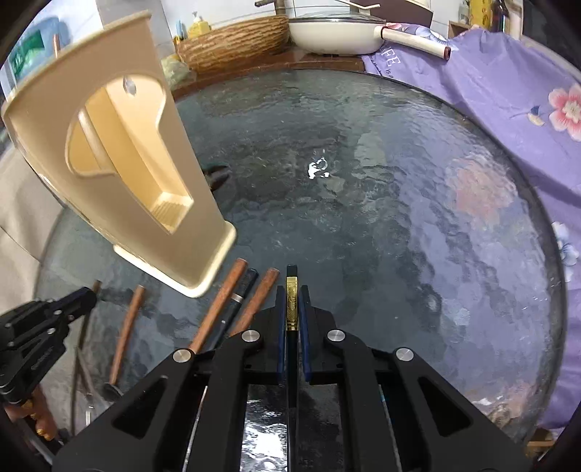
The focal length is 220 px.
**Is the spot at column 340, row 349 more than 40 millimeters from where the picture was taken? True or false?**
True

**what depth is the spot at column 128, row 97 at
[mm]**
81 millimeters

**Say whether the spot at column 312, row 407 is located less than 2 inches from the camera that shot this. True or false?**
False

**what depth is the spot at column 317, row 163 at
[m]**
0.199 meters

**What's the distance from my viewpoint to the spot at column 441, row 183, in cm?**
16.6 centimeters

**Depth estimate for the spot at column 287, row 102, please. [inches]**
11.6 inches

